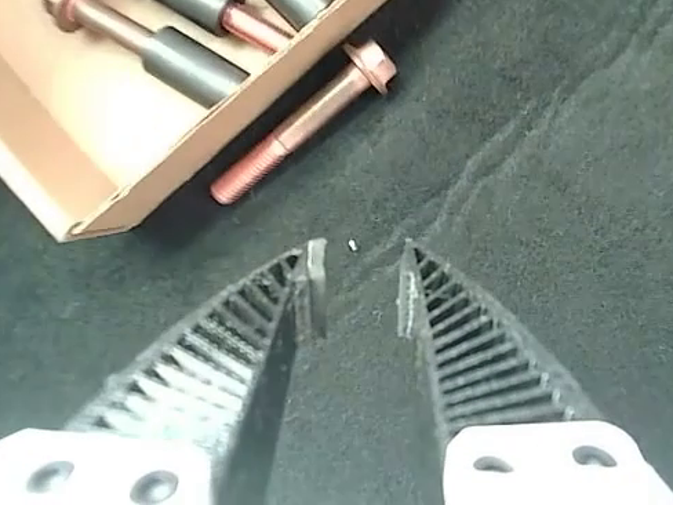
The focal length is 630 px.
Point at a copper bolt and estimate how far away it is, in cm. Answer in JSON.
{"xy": [304, 123], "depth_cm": 18.7}
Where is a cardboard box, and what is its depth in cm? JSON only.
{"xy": [15, 94], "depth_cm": 18.9}
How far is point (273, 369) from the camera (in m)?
0.101
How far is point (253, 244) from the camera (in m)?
0.196
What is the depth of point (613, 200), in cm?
18.4
